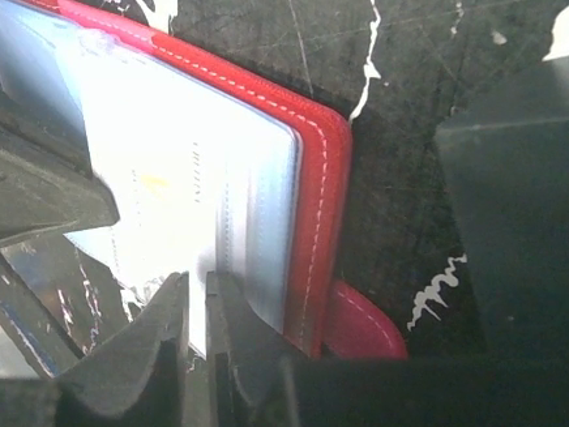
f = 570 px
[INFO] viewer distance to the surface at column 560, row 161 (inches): 2
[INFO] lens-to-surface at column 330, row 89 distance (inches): 4
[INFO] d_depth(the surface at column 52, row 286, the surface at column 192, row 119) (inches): 7
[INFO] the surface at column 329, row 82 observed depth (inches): 4
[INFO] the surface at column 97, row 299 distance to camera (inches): 10
